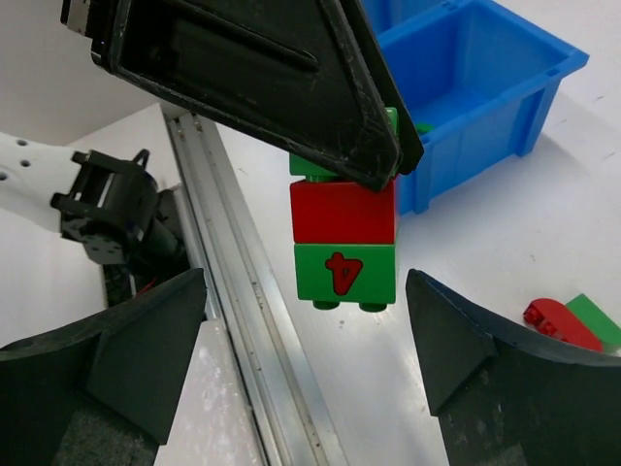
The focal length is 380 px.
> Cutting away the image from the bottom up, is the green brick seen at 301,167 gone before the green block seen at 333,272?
no
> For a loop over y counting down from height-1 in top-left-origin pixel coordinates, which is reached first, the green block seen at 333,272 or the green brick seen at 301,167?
the green block
